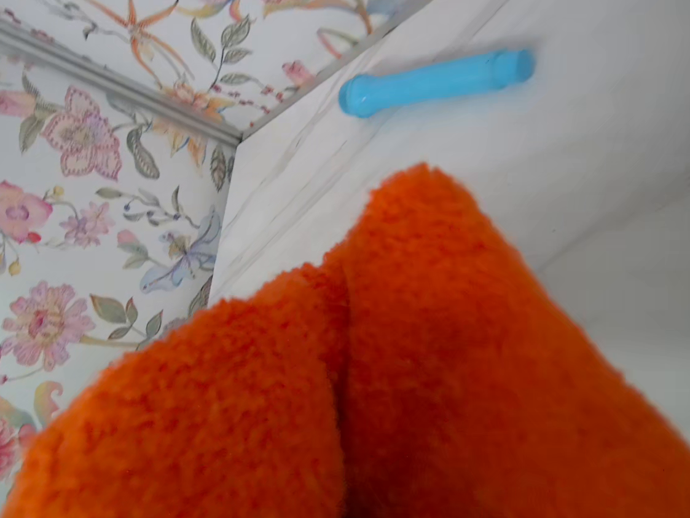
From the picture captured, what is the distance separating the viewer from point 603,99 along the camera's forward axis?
33.7cm

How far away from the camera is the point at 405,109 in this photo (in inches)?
19.59

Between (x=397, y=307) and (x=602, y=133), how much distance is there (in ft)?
1.048

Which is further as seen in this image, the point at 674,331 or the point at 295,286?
the point at 674,331

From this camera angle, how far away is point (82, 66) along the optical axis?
74.0cm

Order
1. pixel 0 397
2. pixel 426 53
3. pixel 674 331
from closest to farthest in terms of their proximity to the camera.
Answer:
pixel 674 331 → pixel 426 53 → pixel 0 397

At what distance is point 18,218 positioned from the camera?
26.42 inches

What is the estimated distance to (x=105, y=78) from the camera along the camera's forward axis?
2.521ft

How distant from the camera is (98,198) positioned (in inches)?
30.03

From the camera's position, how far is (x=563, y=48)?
14.57 inches

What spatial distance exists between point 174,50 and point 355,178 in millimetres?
441

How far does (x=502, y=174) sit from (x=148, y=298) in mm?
715

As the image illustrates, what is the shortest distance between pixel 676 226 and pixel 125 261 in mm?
824

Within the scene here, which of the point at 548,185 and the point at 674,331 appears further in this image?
the point at 548,185

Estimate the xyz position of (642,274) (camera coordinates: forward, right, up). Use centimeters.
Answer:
(29.3, 18.2, -1.0)

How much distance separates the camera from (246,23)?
63.7 centimetres

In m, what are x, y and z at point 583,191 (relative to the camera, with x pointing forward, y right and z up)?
(0.331, 0.167, 0.044)

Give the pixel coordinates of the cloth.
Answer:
[403,427]
